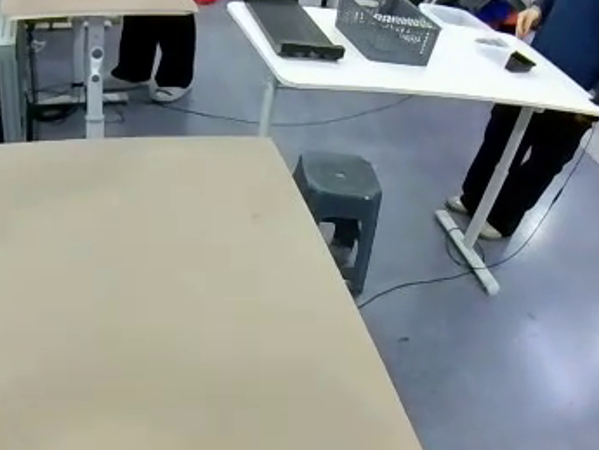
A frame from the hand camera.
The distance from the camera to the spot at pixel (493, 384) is 211.4 cm.
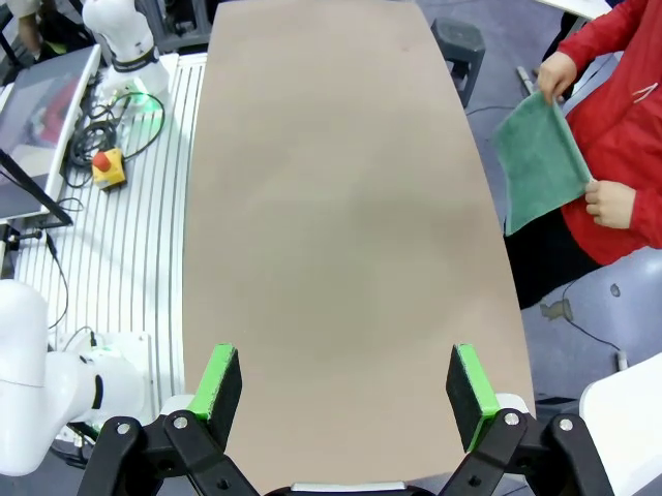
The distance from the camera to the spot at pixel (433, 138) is 75.5 cm.
